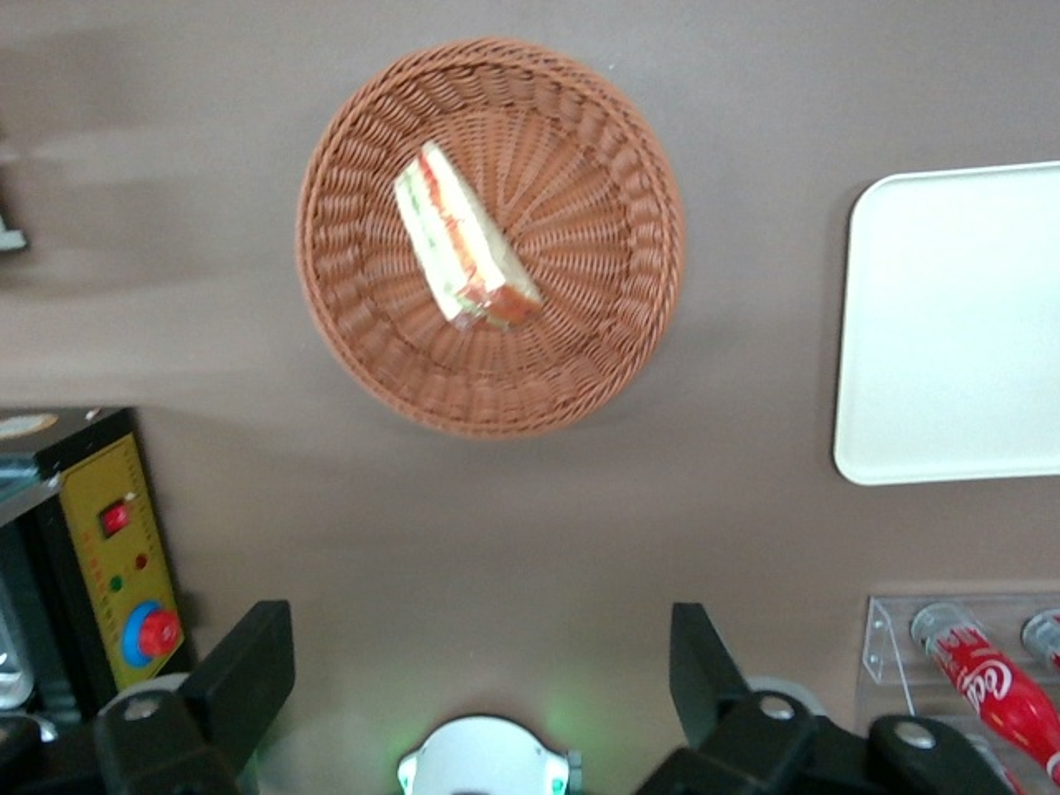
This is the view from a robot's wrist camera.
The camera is 55 cm above the tabletop.
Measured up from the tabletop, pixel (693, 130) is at 0 cm.
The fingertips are 41 cm off the tabletop.
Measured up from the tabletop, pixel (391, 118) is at 3 cm.
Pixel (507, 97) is 2 cm above the tabletop.
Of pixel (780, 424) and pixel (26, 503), pixel (26, 503) is higher.
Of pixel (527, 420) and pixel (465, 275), pixel (527, 420) is lower.
